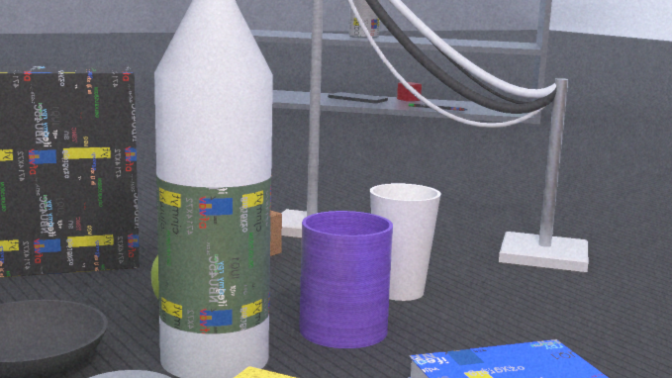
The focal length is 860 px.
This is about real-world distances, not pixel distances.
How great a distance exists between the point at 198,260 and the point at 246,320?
63mm

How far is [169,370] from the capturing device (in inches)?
26.58

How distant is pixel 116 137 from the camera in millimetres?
871

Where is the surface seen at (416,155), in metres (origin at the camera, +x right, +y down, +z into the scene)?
(0.144, -0.060, 1.546)

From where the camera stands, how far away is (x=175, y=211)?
25.09 inches

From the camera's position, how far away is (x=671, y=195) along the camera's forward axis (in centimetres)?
131.8

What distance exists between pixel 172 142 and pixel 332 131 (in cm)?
114.5

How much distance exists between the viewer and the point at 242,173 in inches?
24.88

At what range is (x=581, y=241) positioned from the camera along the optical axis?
3.310 feet

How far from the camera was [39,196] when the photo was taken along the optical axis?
2.829ft

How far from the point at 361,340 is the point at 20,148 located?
38.9 centimetres

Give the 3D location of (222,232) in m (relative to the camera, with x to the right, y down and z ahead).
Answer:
(-0.084, 0.032, 0.635)

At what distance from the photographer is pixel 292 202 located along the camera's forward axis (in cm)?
119.9

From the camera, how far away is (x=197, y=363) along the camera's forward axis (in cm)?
66.0

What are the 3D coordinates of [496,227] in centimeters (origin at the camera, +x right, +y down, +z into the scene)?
(20.8, 4.9, 111.3)
